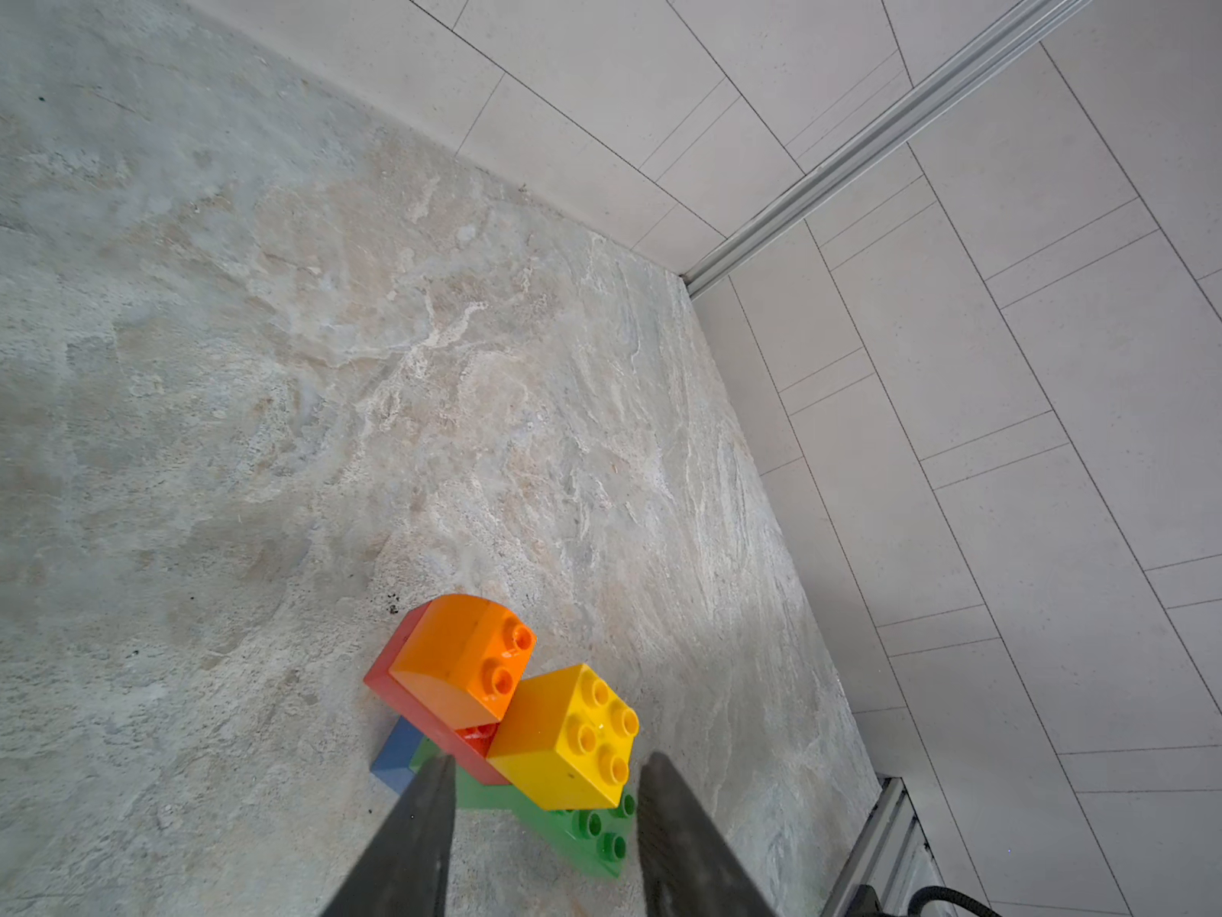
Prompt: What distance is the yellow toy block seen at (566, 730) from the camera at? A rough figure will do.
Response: Looks like 16cm.

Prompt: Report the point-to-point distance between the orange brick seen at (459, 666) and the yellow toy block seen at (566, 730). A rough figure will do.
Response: My estimate is 4cm.

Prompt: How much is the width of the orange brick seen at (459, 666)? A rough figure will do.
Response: About 4cm.

